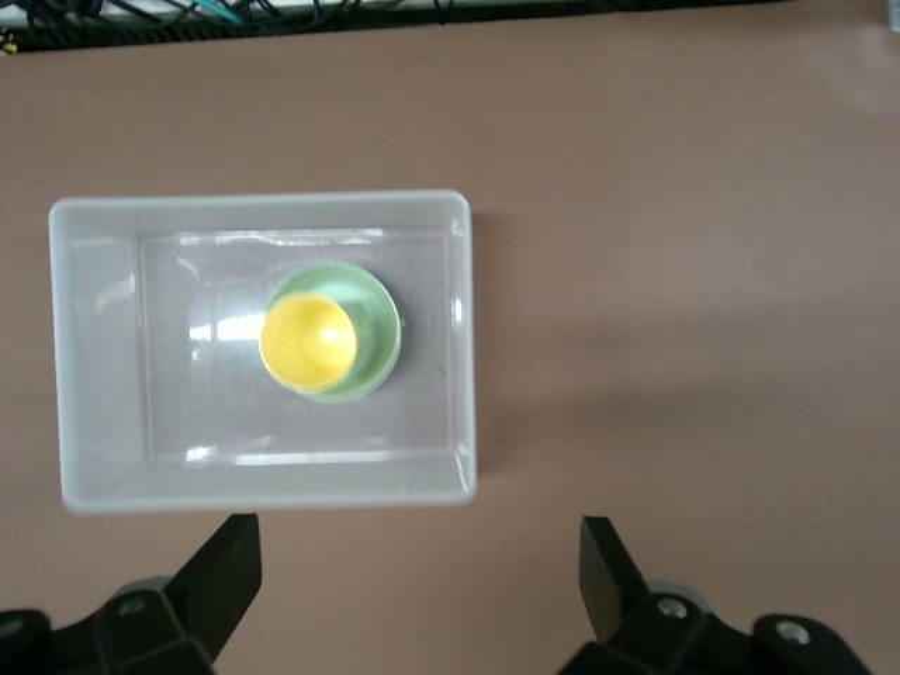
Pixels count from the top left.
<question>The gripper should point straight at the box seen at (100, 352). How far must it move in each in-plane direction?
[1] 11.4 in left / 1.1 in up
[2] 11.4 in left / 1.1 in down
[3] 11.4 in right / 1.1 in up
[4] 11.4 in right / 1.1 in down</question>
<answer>1</answer>
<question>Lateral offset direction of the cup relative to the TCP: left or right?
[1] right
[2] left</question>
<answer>2</answer>
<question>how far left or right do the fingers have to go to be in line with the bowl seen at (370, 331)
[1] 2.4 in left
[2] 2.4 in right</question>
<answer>1</answer>
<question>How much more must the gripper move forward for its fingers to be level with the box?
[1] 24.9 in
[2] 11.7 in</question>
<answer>2</answer>
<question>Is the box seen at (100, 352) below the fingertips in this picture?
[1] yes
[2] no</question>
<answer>2</answer>
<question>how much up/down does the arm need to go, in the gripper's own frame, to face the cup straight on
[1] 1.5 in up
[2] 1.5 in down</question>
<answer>1</answer>
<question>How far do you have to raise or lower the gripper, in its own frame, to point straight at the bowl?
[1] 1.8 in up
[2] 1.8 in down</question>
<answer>1</answer>
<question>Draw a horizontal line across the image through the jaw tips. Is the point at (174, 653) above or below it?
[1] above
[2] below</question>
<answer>2</answer>
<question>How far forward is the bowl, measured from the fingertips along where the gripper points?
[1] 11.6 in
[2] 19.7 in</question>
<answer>1</answer>
